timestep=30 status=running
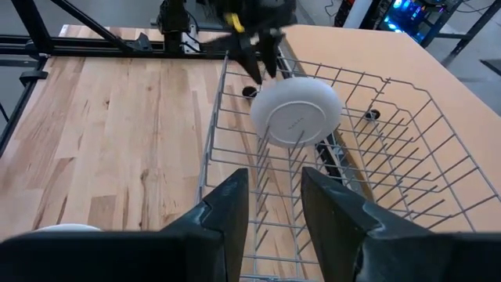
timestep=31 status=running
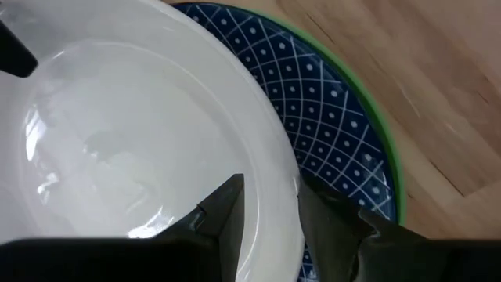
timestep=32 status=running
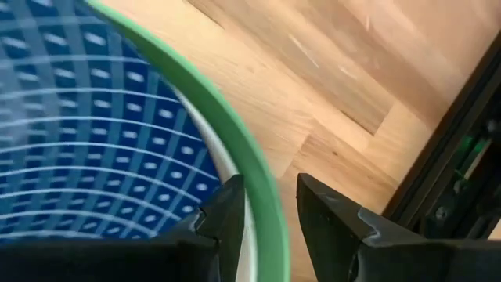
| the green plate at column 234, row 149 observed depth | 133 mm |
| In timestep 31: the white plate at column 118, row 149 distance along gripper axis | 60 mm |
